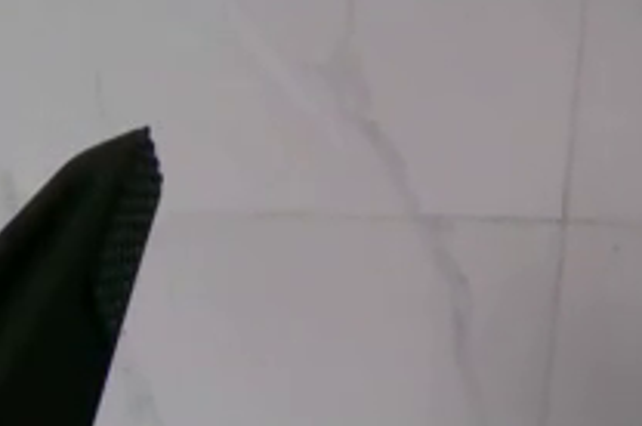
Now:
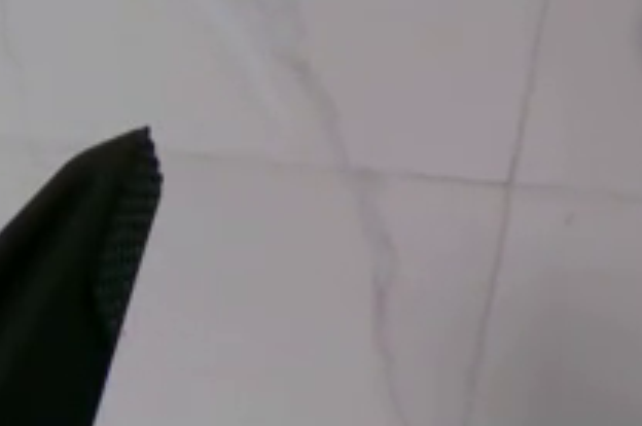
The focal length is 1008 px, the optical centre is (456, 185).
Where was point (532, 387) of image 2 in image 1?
[595, 397]
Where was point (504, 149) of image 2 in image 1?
[554, 189]
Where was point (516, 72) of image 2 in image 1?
[560, 119]
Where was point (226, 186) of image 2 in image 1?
[313, 237]
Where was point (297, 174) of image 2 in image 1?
[374, 223]
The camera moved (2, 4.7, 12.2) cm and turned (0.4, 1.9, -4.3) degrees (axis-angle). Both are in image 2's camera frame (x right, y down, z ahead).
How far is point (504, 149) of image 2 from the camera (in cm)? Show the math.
Same point in image 1: (554, 189)
Lens distortion: small
Without the rotation = (554, 189) rotated by (-0.4, -1.9, 4.3) degrees = (520, 202)
Disparity in y = 202 - 149 = 53 px
Pixels from centre = 202 - 185 = 17 px
Depth = (focal length * move down - pixels from centre * move ahead) / disparity = (1008 * 4.7 - 17 * 12.2) / 53 = (4737.6 - 207.4) / 53 = 4530.2 / 53 = 85.5 cm
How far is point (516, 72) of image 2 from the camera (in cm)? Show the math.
Same point in image 1: (560, 119)
Lens distortion: small
Without the rotation = (560, 119) rotated by (-0.4, -1.9, 4.3) degrees = (531, 133)
Disparity in y = 133 - 72 = 61 px
Pixels from centre = 133 - 185 = -52 px
Depth = (focal length * move down - pixels from centre * move ahead) / disparity = (1008 * 4.7 - (-52) * 12.2) / 61 = (4737.6 - (-634.4)) / 61 = 5372 / 61 = 88.1 cm
